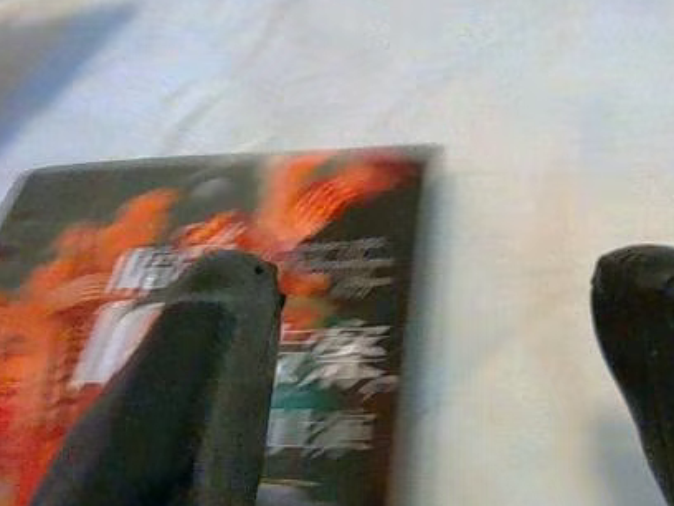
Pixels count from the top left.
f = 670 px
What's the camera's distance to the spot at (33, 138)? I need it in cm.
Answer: About 28.6 centimeters
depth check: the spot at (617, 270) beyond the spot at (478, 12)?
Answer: No
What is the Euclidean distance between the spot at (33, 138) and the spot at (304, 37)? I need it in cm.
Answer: About 12.0 centimeters
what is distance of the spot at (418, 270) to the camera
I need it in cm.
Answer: About 16.4 centimeters
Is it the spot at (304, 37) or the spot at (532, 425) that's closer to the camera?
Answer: The spot at (532, 425)
